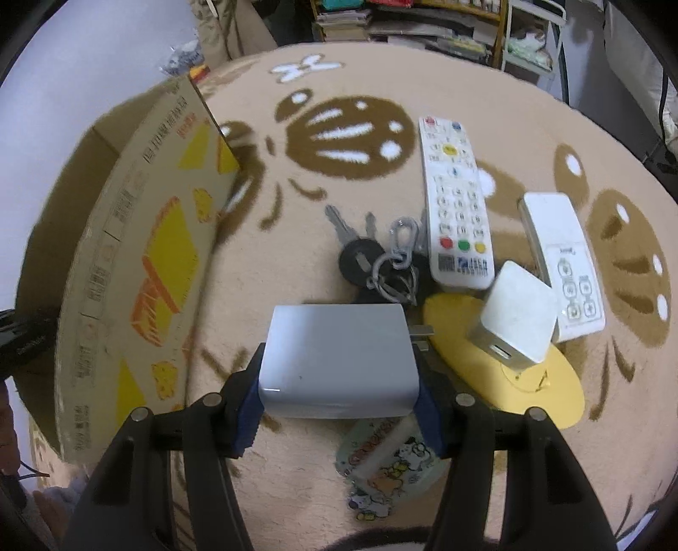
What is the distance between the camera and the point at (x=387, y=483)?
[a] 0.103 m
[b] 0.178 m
[a] 0.103 m
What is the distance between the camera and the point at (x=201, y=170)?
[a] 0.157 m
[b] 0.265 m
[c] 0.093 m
[a] 0.157 m
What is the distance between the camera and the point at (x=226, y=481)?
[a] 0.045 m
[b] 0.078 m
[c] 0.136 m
[a] 0.045 m
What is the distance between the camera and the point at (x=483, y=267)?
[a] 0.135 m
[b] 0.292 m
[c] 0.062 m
[a] 0.135 m
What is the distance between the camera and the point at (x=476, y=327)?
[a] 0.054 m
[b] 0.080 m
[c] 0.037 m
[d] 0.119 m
[d] 0.119 m
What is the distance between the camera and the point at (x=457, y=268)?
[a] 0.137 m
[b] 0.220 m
[a] 0.137 m
